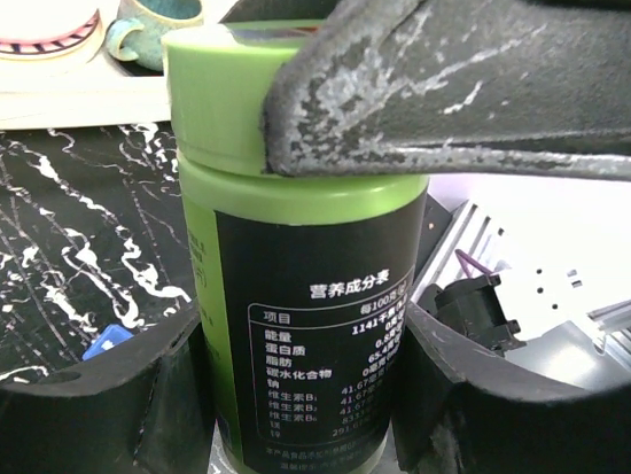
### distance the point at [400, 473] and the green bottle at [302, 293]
Approximately 44.8 centimetres

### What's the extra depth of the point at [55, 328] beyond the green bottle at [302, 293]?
Approximately 30.6 centimetres

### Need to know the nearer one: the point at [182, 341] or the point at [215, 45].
The point at [215, 45]

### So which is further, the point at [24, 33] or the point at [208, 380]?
The point at [24, 33]

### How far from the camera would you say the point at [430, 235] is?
Approximately 67.8 centimetres

